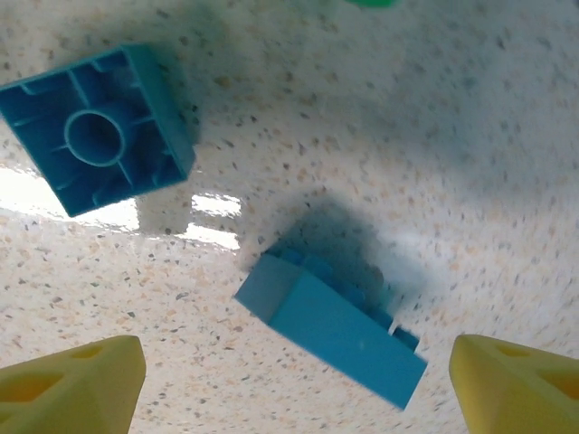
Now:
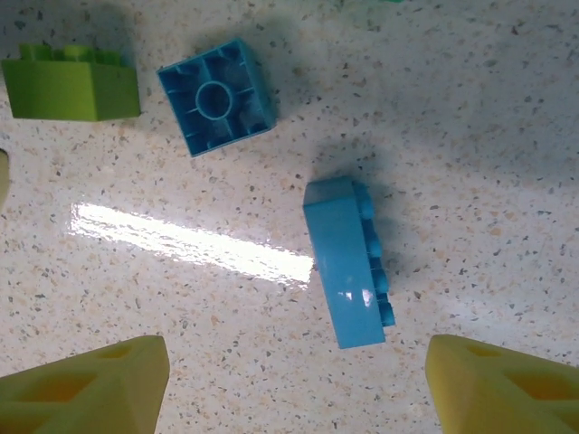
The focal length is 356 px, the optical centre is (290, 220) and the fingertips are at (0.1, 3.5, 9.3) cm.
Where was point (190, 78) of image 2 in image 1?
[55, 93]
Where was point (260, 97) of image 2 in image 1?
[165, 126]
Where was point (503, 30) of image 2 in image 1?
[488, 41]
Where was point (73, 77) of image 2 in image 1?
out of view
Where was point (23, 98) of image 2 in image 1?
out of view
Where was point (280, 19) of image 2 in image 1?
[192, 4]
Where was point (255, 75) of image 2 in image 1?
[157, 93]
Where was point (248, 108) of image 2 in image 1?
[152, 140]
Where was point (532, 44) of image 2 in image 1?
[517, 62]
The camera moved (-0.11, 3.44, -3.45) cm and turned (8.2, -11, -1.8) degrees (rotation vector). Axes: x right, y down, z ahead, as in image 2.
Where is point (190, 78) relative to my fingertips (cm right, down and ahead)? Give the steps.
Match in image 1: (55, 93)
Lens distortion: small
Corrected for the turn = (55, 93) rotated by (-8.2, 11, 1.8) degrees = (152, 152)
Disparity in y = 152 − 78 = 74 px
Pixels from centre = 152 − 220 = -68 px
Depth = (focal length × move down − pixels from centre × move ahead) / disparity = (356 × 3.44 − (-68) × (-3.45)) / 74 = (1224.64 − 234.6) / 74 = 990.04 / 74 = 13.4 cm
Right of the camera = (x − centre x) × depth / focal length = (190 − 290) × 13.4 / 356 = -3.8 cm
Down from the camera = (y − centre y) × depth / focal length = (78 − 220) × 13.4 / 356 = -5.3 cm
From the fingertips = (right, down, depth) − fingertips = (-3.8, -5.3, 13.4) − (0.1, 3.5, 9.3) = (-3.9, -8.8, 4.1) cm
Would closing now pinch that exact spot? no
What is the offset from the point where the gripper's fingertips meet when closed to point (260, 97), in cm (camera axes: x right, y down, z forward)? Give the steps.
Match in image 1: (165, 126)
Lens distortion: small
Corrected for the turn = (165, 126) rotated by (-8.2, 11, 1.8) degrees = (242, 179)
Disparity in y = 179 − 97 = 82 px
Pixels from centre = 179 − 220 = -41 px
Depth = (focal length × move down − pixels from centre × move ahead) / disparity = (356 × 3.44 − (-41) × (-3.45)) / 82 = (1224.64 − 141.45) / 82 = 1083.19 / 82 = 13.2 cm
Right of the camera = (x − centre x) × depth / focal length = (260 − 290) × 13.2 / 356 = -1.1 cm
Down from the camera = (y − centre y) × depth / focal length = (97 − 220) × 13.2 / 356 = -4.6 cm
From the fingertips = (right, down, depth) − fingertips = (-1.1, -4.6, 13.2) − (0.1, 3.5, 9.3) = (-1.2, -8.1, 3.9) cm
Would closing now pinch that exact spot? no
